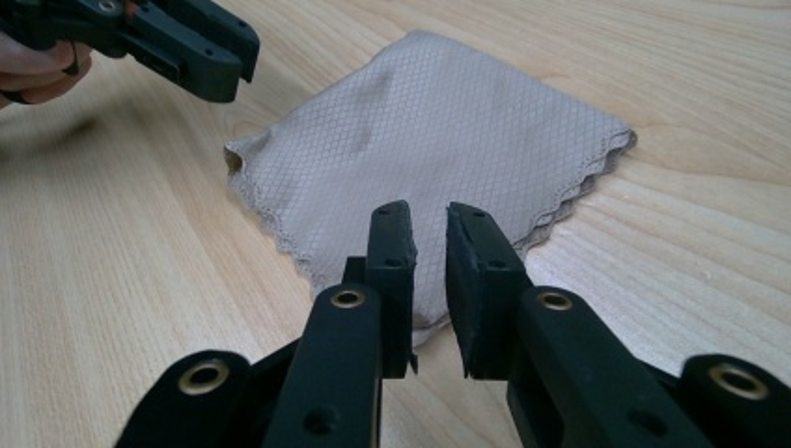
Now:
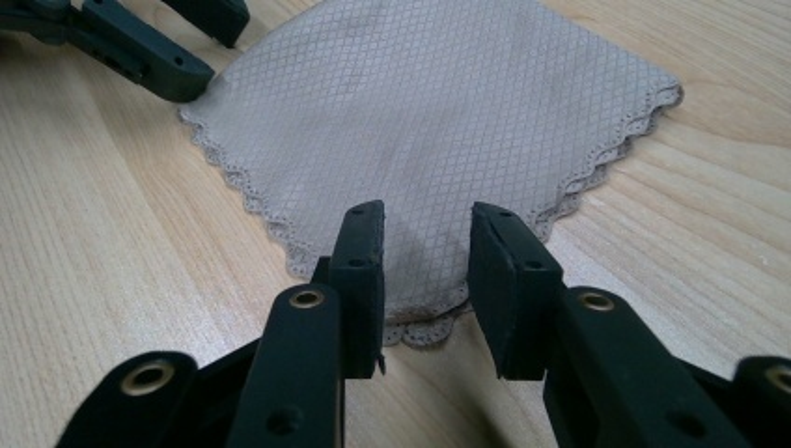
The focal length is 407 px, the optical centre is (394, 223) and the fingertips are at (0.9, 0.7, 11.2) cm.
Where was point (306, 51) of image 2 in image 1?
[326, 115]
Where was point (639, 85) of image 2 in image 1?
[596, 133]
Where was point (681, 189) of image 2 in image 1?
[638, 217]
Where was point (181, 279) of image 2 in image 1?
[230, 307]
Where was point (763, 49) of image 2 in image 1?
[714, 92]
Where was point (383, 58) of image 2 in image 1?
[388, 121]
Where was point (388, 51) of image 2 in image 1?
[392, 115]
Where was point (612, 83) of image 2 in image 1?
[574, 132]
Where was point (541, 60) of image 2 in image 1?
[516, 116]
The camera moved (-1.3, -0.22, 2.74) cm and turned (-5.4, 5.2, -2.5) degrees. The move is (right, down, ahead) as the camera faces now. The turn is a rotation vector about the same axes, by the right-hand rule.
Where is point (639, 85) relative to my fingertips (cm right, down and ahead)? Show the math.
Match in image 1: (596, 133)
Lens distortion: small
With the camera's turn undone = (596, 133) rotated by (5.4, -5.2, 2.5) degrees = (560, 104)
Shift in x = 560 - 639 = -79 px
Pixels from centre = 560 - 394 = 166 px
Depth = (focal length × move right - pixels from centre × move ahead) / shift = (407 × (-1.3) - 166 × 2.74) / (-79) = (-529.1 - 454.84) / (-79) = -983.94 / (-79) = 12.5 cm
Right of the camera = (x - centre x) × depth / focal length = (639 - 394) × 12.5 / 407 = 7.5 cm
Down from the camera = (y - centre y) × depth / focal length = (85 - 223) × 12.5 / 407 = -4.2 cm
Offset = (right, down, depth) - fingertips = (7.5, -4.2, 12.5) - (0.9, 0.7, 11.2) = (6.6, -4.9, 1.3) cm
Between the fingers? no
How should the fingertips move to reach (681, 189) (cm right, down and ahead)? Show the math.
Match in image 1: (638, 217)
Lens distortion: small
With the camera's turn undone = (638, 217) rotated by (5.4, -5.2, 2.5) degrees = (592, 189)
Shift in x = 592 - 681 = -89 px
Pixels from centre = 592 - 394 = 198 px
Depth = (focal length × move right - pixels from centre × move ahead) / shift = (407 × (-1.3) - 198 × 2.74) / (-89) = (-529.1 - 542.52) / (-89) = -1071.62 / (-89) = 12.0 cm
Right of the camera = (x - centre x) × depth / focal length = (681 - 394) × 12.0 / 407 = 8.5 cm
Down from the camera = (y - centre y) × depth / focal length = (189 - 223) × 12.0 / 407 = -1.0 cm
Offset = (right, down, depth) - fingertips = (8.5, -1.0, 12.0) - (0.9, 0.7, 11.2) = (7.6, -1.7, 0.8) cm
Between the fingers? no
